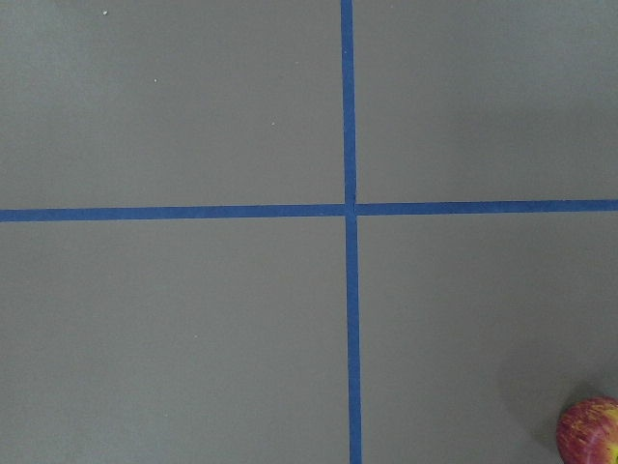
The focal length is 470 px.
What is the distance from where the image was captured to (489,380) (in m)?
0.423

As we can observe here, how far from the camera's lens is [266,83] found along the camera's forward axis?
0.421 m

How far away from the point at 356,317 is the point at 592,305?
0.212m

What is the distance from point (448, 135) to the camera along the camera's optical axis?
0.420 metres

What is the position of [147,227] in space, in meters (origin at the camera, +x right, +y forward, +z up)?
(-0.181, 0.421, 0.004)

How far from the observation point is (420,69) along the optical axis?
1.378ft

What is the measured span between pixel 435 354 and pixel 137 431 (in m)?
0.277

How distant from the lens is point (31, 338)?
1.388 feet

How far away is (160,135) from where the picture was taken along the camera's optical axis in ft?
1.380

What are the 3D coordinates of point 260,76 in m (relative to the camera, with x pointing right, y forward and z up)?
(-0.080, 0.421, 0.138)

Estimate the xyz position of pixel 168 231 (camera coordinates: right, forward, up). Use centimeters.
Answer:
(-16.2, 42.1, 0.0)

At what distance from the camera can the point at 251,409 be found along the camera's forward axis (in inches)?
16.66

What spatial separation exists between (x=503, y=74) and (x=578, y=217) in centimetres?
14.4

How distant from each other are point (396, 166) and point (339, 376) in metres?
0.194

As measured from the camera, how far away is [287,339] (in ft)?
1.385

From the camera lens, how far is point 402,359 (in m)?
0.423

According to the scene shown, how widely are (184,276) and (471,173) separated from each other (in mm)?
272

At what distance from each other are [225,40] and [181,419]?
1.123 ft
